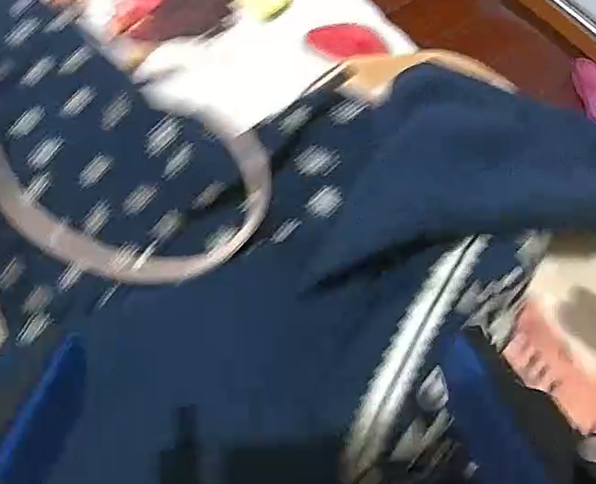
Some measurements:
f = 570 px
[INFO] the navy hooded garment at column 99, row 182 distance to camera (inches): 10
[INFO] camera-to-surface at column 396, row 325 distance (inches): 8
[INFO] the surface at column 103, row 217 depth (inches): 10
